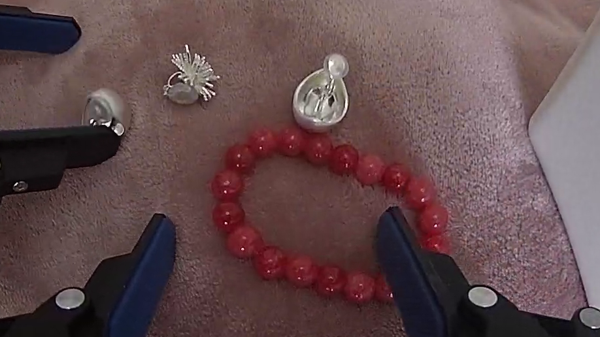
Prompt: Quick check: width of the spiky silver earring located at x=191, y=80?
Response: 0.7 inches

